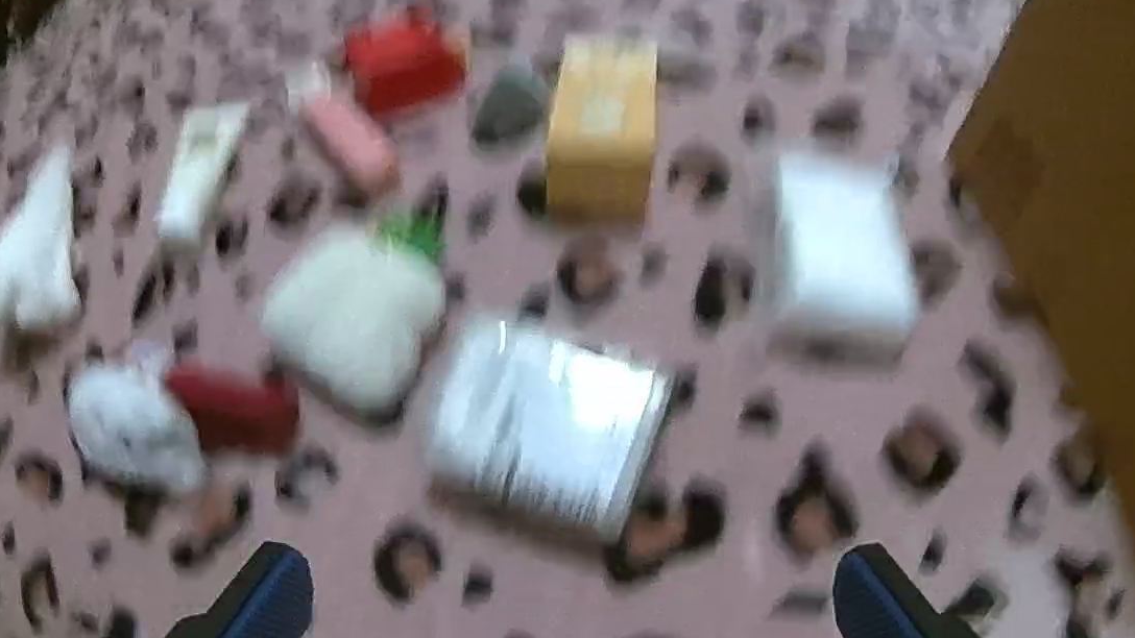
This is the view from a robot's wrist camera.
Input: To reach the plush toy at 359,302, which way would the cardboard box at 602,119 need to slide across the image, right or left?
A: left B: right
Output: A
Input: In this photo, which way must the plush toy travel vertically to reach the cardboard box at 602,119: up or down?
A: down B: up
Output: B
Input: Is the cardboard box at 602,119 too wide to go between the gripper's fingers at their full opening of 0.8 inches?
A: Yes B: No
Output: A
